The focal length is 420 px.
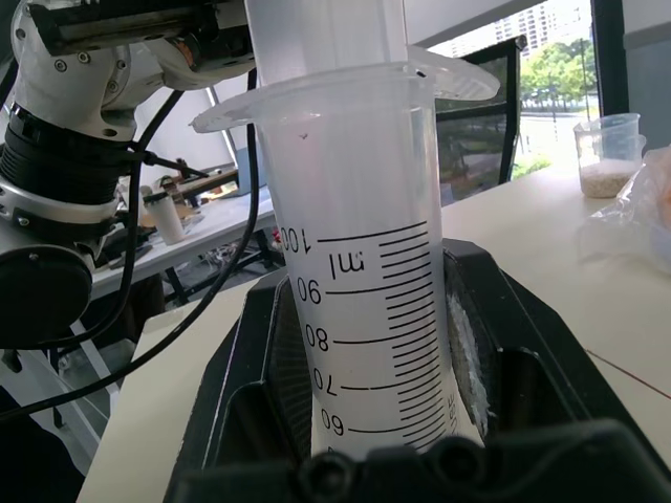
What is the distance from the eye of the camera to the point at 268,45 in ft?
0.231

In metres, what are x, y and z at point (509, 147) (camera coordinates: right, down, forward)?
(0.361, -0.209, 0.829)

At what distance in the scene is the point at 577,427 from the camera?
0.060 metres

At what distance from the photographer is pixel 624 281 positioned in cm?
34.7

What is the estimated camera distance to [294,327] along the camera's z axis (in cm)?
7.6

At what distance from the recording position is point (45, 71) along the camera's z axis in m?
0.188

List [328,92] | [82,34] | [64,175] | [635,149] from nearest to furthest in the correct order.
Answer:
1. [328,92]
2. [82,34]
3. [64,175]
4. [635,149]

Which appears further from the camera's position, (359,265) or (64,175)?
(64,175)

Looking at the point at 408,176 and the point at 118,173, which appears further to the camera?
the point at 118,173

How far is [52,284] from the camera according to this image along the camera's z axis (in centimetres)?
22.9

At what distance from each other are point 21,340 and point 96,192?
9.5cm

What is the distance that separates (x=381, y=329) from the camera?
7.5 cm

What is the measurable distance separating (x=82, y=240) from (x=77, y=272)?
0.063ft

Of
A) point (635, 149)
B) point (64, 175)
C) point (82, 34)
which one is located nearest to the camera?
point (82, 34)

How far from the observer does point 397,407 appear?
0.081 meters

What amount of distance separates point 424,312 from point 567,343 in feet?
0.078

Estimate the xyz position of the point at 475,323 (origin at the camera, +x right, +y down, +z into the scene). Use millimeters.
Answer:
(23, 11, 65)

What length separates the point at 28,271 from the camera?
0.718 ft

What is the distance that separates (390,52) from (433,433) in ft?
0.240

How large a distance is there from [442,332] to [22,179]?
23.2 centimetres

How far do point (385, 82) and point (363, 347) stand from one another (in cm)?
4.6

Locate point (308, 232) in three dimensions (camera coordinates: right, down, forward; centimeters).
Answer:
(-0.4, -0.3, 7.2)
